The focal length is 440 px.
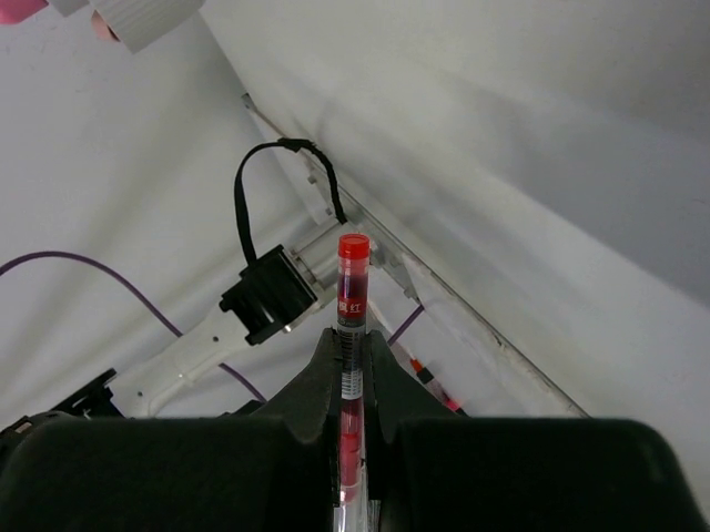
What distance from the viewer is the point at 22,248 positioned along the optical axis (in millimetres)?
669

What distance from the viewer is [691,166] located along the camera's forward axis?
0.106 m

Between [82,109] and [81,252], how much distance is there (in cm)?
24.1

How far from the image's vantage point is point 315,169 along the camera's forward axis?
0.507 meters

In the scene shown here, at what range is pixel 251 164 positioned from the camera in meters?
0.788

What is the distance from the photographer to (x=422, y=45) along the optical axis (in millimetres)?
171

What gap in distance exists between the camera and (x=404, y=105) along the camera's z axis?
8.65 inches

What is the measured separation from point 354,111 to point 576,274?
0.177m

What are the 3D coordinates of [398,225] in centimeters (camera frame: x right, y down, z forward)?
(3.1, -4.0, 38.4)

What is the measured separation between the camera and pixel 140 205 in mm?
725

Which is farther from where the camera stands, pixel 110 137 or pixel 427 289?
pixel 110 137

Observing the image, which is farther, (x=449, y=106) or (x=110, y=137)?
(x=110, y=137)

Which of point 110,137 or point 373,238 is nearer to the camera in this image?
point 373,238

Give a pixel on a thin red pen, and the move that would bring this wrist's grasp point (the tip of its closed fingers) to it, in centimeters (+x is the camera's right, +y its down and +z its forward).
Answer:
(352, 290), offset (0.0, -1.6, -1.9)

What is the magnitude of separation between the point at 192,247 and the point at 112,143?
0.774ft

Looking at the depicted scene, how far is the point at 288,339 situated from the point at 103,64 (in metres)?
0.730

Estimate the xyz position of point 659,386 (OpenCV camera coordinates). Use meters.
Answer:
(0.126, 0.049, 0.184)

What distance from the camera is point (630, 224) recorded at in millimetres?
136
